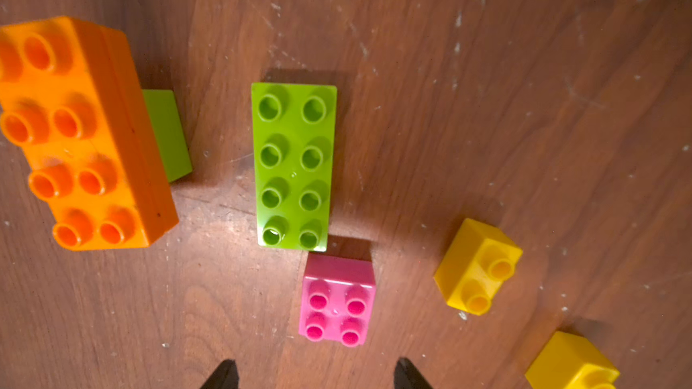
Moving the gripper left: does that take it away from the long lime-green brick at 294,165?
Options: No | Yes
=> No
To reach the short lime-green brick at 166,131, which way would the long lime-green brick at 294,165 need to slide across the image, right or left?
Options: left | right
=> left
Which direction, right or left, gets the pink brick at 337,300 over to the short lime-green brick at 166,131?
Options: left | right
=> left
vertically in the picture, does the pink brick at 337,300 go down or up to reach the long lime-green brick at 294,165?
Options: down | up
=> up
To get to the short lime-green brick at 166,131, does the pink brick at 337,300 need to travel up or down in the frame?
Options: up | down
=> up
